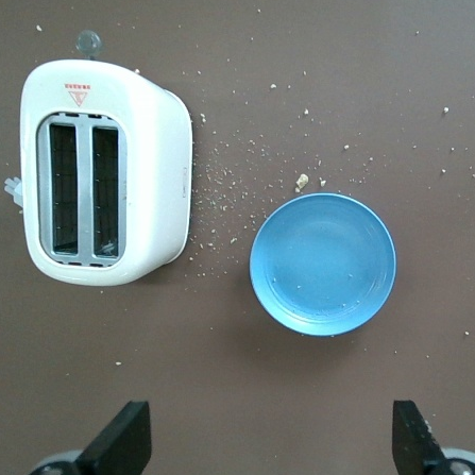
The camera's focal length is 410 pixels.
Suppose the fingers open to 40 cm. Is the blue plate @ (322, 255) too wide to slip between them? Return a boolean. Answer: False
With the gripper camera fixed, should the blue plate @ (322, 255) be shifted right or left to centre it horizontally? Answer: Left
